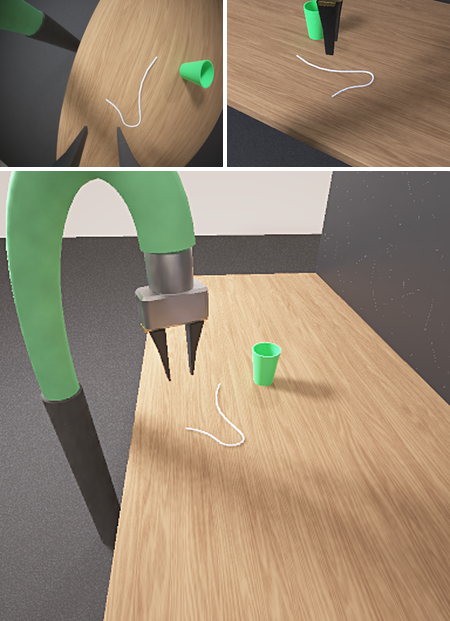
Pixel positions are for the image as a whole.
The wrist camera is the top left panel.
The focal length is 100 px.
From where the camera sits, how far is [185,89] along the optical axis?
26.5 cm

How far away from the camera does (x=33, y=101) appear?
889 mm

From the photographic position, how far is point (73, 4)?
72.6cm

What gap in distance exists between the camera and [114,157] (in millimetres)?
305

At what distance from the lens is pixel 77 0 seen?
718mm

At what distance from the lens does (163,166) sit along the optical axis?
33.7 centimetres

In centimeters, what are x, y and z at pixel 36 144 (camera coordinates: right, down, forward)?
(-112.1, 91.4, 101.4)

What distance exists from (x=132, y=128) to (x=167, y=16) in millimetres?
355

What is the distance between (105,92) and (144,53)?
0.144 meters

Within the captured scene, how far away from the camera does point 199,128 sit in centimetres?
30.3

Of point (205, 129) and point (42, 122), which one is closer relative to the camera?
point (205, 129)

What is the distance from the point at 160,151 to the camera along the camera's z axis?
1.020 ft

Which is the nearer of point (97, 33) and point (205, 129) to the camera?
point (97, 33)

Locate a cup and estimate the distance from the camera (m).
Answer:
[194,72], 0.183 m

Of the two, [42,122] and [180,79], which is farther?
[42,122]

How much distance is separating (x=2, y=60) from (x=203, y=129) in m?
2.045

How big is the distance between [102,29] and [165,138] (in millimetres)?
409

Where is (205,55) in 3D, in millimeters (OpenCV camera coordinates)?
(344, -102, 246)
